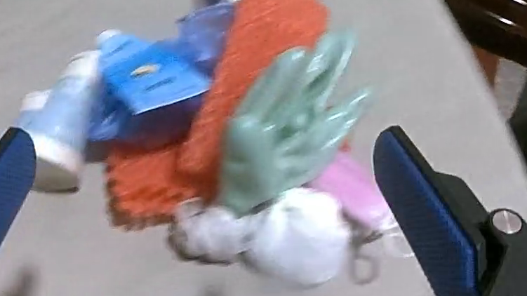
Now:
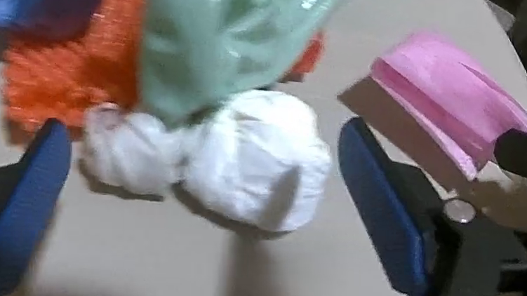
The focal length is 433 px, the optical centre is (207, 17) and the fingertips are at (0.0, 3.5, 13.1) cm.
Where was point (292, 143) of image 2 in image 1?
[322, 226]
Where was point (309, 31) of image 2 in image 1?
[337, 141]
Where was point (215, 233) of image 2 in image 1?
[268, 286]
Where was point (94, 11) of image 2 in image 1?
[185, 138]
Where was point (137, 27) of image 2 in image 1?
[217, 149]
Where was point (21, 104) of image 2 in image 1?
[128, 199]
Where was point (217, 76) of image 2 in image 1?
[271, 181]
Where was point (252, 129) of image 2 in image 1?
[295, 217]
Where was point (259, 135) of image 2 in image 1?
[300, 221]
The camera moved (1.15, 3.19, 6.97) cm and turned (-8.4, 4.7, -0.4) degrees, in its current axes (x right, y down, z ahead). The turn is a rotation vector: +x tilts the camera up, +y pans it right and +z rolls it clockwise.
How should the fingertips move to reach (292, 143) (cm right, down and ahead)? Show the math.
In image 1: (322, 226)
Lens distortion: too large to triangulate
Depth by eye ≈ 14.2 cm
Right of the camera ≈ 2.9 cm
Down from the camera ≈ 4.3 cm
Offset = (right, down, depth) − fingertips = (2.9, 4.3, 14.2) − (0.0, 3.5, 13.1) = (2.9, 0.8, 1.1) cm
Is that point where the fingertips would close? maybe
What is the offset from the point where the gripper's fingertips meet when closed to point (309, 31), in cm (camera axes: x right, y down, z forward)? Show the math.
In image 1: (337, 141)
Lens distortion: too large to triangulate
Depth by eye ≈ 16.9 cm
Right of the camera = (x − centre x) × depth ÷ focal length = (309 − 207) × 16.9 ÷ 433 = 4.0 cm
Down from the camera = (y − centre y) × depth ÷ focal length = (31 − 17) × 16.9 ÷ 433 = 0.5 cm
Offset = (right, down, depth) − fingertips = (4.0, 0.5, 16.9) − (0.0, 3.5, 13.1) = (4.0, -3.0, 3.8) cm
Is that point where the fingertips would close? no
